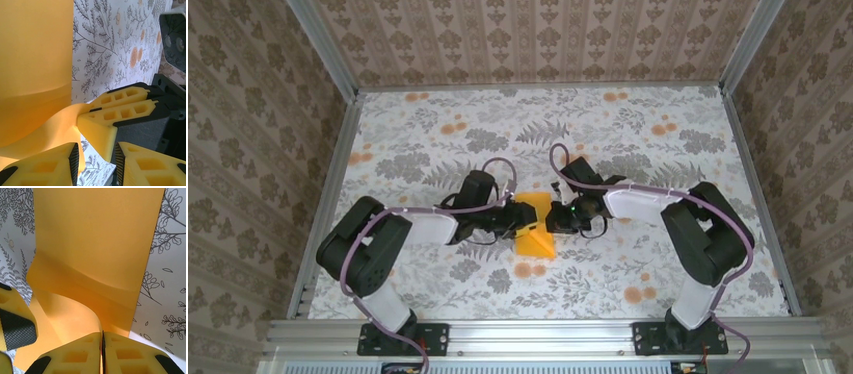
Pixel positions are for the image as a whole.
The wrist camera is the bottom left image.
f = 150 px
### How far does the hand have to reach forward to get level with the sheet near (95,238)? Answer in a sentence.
Ignoring sideways offset, the sheet near (95,238) is ahead of the fingertips along the tool axis by 2.7 cm.

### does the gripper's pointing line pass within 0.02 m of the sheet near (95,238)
No

